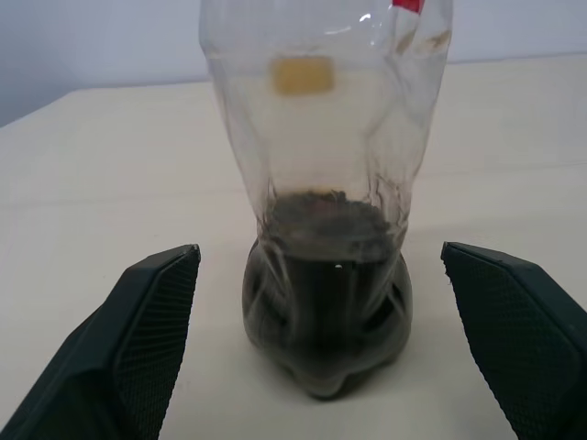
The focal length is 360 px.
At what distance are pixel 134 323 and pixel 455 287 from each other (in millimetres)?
79

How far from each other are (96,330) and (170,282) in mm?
20

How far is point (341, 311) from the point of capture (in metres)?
0.094

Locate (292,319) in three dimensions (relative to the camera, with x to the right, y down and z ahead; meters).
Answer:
(0.000, 0.026, 0.095)

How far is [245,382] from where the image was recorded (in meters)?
0.112

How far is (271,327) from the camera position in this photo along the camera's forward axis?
0.100 m

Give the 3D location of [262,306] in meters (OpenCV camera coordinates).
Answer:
(-0.008, 0.024, 0.103)

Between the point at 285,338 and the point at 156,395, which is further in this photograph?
the point at 285,338

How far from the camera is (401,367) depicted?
113mm

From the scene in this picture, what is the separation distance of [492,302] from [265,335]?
0.190ft

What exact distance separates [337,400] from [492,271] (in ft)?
0.204

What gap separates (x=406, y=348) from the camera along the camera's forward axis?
11.5 cm

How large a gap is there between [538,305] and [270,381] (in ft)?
0.262

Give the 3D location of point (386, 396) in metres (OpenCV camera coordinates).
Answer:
(0.028, 0.052, 0.107)

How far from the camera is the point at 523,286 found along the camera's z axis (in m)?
0.070

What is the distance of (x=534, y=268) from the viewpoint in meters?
0.076

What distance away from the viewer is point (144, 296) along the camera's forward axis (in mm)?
68

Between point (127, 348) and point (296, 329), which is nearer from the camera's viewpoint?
point (127, 348)

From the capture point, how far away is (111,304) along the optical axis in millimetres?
66

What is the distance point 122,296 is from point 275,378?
6.6 cm
